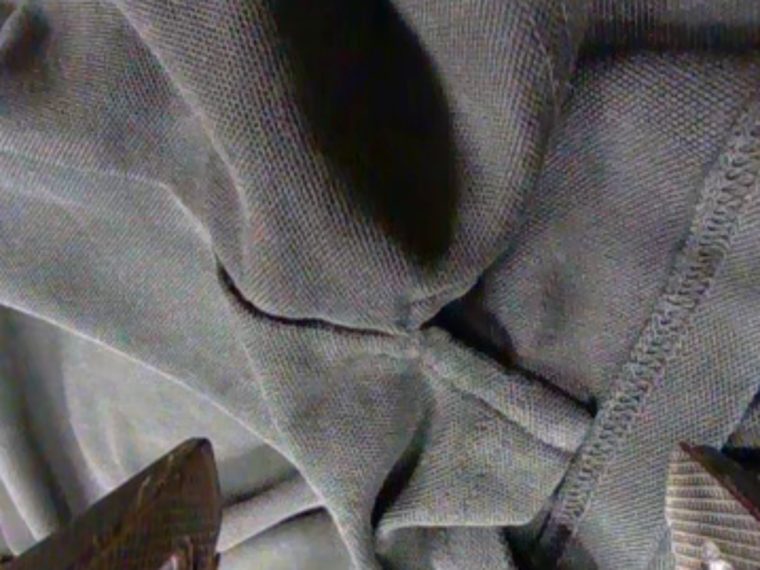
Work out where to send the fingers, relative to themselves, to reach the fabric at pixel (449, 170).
left by 0.2 cm, up by 3.2 cm, forward by 3.4 cm
